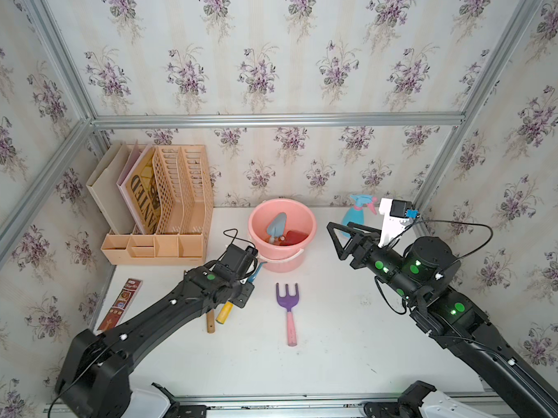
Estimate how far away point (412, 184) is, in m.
1.205
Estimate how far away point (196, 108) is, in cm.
96.6
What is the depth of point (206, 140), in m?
1.062
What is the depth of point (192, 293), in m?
0.547
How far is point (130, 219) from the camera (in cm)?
97.2
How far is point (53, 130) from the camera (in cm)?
81.9
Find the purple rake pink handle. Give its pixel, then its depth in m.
(289, 300), 0.954 m
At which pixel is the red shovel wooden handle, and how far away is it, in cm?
(292, 237), 99.6 cm
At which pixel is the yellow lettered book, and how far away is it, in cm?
(143, 189), 97.2 cm
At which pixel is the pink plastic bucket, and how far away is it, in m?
(281, 230), 1.045 m
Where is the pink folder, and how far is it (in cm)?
(137, 156), 94.8 cm
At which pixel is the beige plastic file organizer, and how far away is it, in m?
(183, 183), 1.080 m
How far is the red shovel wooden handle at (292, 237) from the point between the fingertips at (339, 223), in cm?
37.1
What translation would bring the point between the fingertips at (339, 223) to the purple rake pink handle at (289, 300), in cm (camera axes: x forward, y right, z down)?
32.1, -8.0, 23.3
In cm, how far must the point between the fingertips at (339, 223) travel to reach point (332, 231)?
4.7
